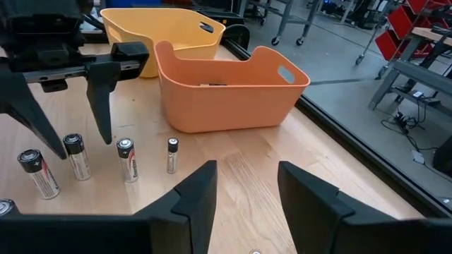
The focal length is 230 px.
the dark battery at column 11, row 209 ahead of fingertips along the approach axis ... 0.021 m
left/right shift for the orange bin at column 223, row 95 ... left 0.016 m
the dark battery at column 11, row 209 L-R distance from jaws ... left 0.147 m
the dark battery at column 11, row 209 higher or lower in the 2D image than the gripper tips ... lower
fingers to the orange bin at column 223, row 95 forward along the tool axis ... 0.164 m
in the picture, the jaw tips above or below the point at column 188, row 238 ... above
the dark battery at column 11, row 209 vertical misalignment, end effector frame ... down 0.043 m
